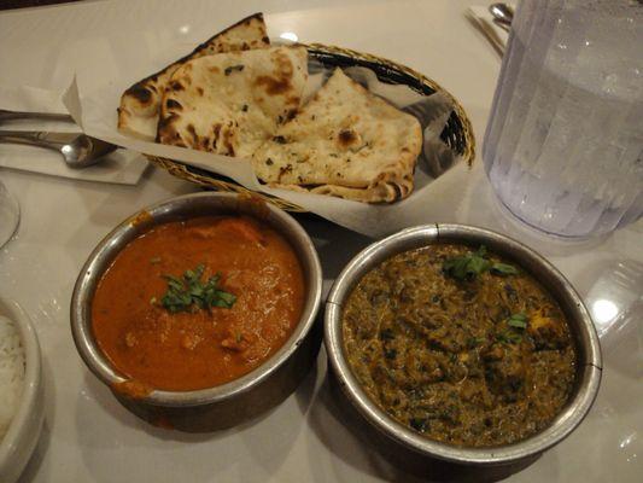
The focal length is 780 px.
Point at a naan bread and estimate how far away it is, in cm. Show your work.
Pixel: (344, 146)
Endpoints: (255, 153), (421, 143)
Span in the image = √((421 - 255)² + (153 - 143)²) = 166 px
Actual span ≈ 10.9 cm
Distance = focal length × actual span / span in the image = 780 × 10.9 / 166 = 51.2 cm
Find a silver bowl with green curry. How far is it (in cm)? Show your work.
Pixel: (462, 345)
Endpoints: (332, 290), (592, 401)
Span in the image = √((592 - 332)² + (401 - 290)²) = 283 px
Actual span ≈ 14.5 cm
Distance = focal length × actual span / span in the image = 780 × 14.5 / 283 = 40.0 cm
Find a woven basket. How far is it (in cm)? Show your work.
Pixel: (386, 75)
Endpoints: (169, 172), (444, 89)
Span in the image = √((444 - 169)² + (172 - 89)²) = 287 px
Actual span ≈ 19.5 cm
Distance = focal length × actual span / span in the image = 780 × 19.5 / 287 = 53.0 cm
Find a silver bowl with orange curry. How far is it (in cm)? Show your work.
Pixel: (199, 309)
Endpoints: (81, 355), (317, 266)
Span in the image = √((317 - 81)² + (355 - 266)²) = 252 px
Actual span ≈ 13.4 cm
Distance = focal length × actual span / span in the image = 780 × 13.4 / 252 = 41.5 cm
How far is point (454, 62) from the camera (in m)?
0.63
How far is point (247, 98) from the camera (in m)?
0.54
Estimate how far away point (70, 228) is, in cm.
51.2
